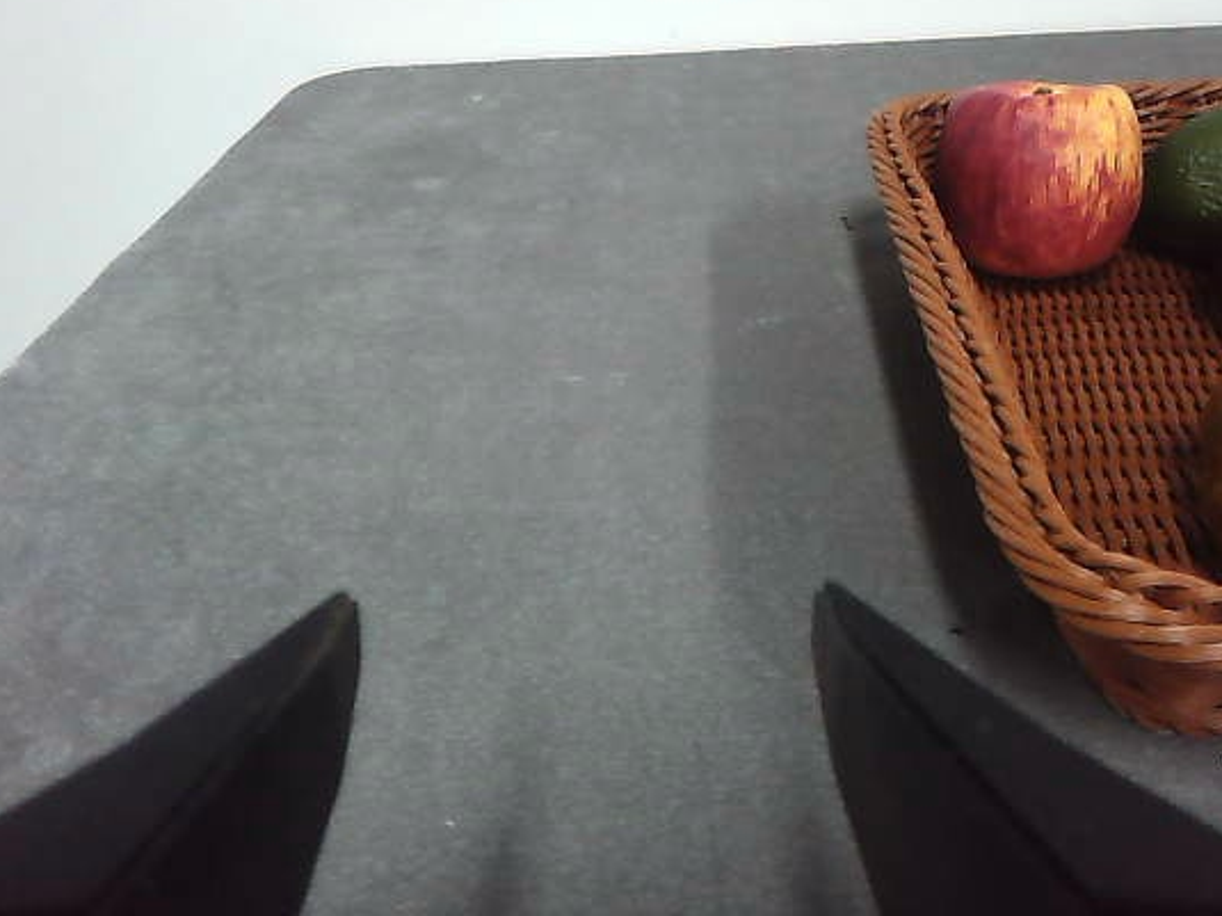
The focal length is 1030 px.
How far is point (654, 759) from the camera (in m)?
0.241
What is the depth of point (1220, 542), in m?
0.262
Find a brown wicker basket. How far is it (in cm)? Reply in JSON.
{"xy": [1079, 380], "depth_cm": 33.5}
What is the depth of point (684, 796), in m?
0.233
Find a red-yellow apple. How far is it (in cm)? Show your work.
Location: (1038, 195)
Endpoints: (1039, 83), (1039, 277)
Size in the image = 277 - 83 = 194 px
Actual size ≈ 6.8 cm
Distance = focal length · actual size / size in the image = 1030 · 6.8 / 194 = 36.1 cm
